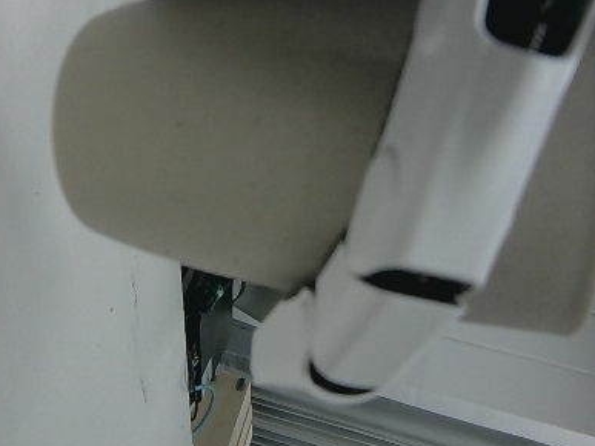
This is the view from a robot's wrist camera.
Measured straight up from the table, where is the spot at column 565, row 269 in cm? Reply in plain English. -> It's 29.1 centimeters up.
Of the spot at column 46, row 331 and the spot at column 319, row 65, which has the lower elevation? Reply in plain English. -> It's the spot at column 46, row 331.
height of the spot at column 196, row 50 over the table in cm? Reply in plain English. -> Its height is 22.6 centimeters.
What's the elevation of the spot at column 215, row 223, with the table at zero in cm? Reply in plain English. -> It's 23.6 centimeters up.
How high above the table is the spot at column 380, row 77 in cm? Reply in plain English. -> It's 25.8 centimeters up.
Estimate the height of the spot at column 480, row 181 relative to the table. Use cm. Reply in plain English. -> Its height is 27.4 centimeters.
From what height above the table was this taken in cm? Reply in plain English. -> The camera is at 26.7 centimeters.
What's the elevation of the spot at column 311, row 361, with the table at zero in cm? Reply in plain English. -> Its height is 25.7 centimeters.
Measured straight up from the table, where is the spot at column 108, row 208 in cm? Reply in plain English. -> It's 21.3 centimeters up.
